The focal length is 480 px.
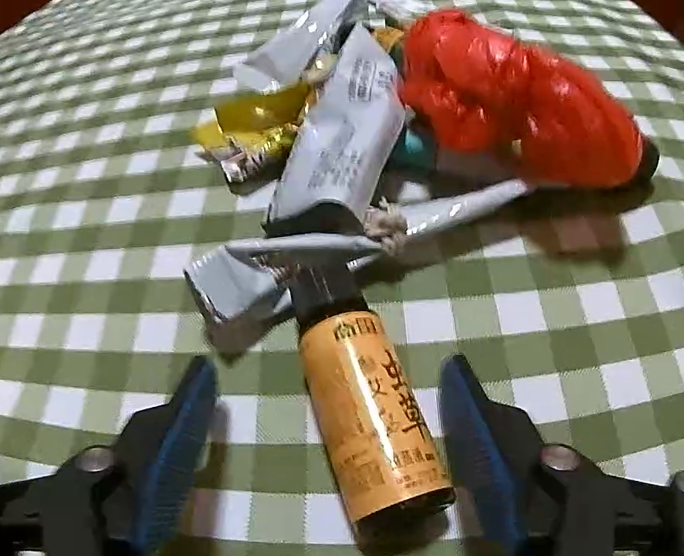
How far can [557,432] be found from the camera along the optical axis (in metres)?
0.115

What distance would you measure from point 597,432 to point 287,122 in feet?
0.512

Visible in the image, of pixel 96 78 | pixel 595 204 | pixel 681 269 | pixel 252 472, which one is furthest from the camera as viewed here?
pixel 96 78

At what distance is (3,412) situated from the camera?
0.127 meters

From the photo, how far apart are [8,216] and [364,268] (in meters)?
0.170

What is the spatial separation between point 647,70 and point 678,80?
0.073 ft

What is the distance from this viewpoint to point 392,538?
10.4cm

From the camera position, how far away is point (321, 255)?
0.137 meters

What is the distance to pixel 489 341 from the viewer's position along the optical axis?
0.133 metres

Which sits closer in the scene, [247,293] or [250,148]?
[247,293]

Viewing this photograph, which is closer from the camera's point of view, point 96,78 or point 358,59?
point 358,59

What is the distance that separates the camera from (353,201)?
13.9 cm

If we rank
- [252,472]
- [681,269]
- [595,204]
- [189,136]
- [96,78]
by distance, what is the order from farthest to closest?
[96,78] → [189,136] → [595,204] → [681,269] → [252,472]

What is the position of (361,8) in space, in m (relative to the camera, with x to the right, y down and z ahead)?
(0.011, -0.137, 0.216)

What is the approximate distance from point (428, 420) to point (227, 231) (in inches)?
3.75

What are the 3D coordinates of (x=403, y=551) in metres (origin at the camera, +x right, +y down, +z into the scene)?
(0.015, 0.066, 0.101)

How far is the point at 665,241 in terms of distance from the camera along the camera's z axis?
14.4 centimetres

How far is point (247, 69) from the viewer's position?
0.198 m

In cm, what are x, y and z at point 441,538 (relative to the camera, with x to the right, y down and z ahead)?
(2.4, 6.4, 10.2)

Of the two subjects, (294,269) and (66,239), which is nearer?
(294,269)

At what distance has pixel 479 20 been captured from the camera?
0.249m

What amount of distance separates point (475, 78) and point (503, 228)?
2.02 inches

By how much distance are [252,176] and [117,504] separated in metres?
0.135
